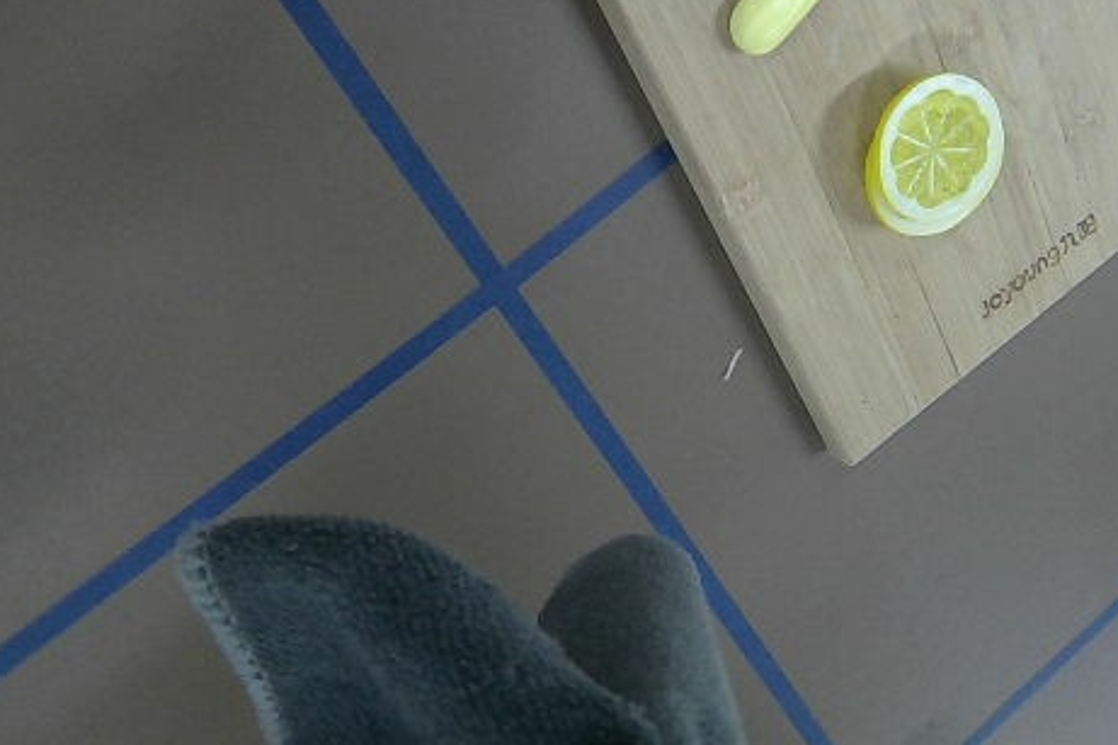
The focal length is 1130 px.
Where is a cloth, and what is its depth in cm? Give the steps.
Position in the image: (384, 661)
Edge pixels: (224, 650), (714, 650)
Size in the image = 714 - 224 = 490 px
True size ~ 8.5 cm
Distance = focal length * true size / size in the image = 1130 * 8.5 / 490 = 19.6 cm
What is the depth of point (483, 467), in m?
0.426
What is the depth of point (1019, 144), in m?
0.473
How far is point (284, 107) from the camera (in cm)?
35.9
